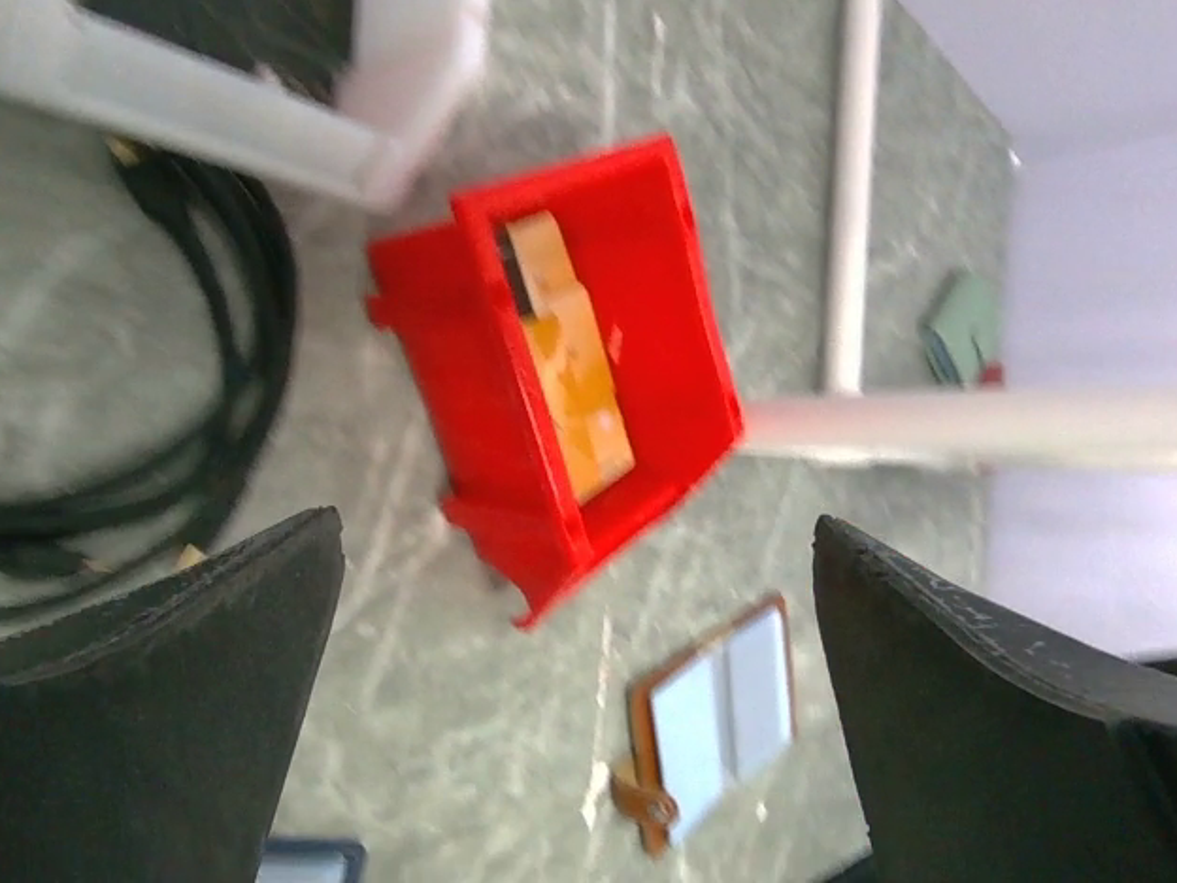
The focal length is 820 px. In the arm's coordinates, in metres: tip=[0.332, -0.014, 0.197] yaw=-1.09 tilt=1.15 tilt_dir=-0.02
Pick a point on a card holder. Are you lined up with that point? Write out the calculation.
Card holder: at (712, 712)
Going straight down, the gripper lands at: (200, 499)
Gap right in the picture ≈ 0.301 m
Gap up in the picture ≈ -0.133 m
Picture right, in the arm's axes = (cos(yaw), sin(yaw)) = (cos(-1.09), sin(-1.09)) = (0.462, -0.887)
Picture up, in the arm's axes = (-sin(yaw), cos(yaw)) = (0.887, 0.462)
Move = gap right × picture right + gap up × picture up = 0.301 × (0.462, -0.887) + (-0.133) × (0.887, 0.462) = (0.021, -0.328) m
New position = tip + move = (0.332, -0.014) + (0.021, -0.328) = (0.353, -0.342) m
Length of the move = √(0.021² + (-0.328)²) = 0.329 m
Lined up (within 0.02 m)? 0.329 ≥ 0.02, so no
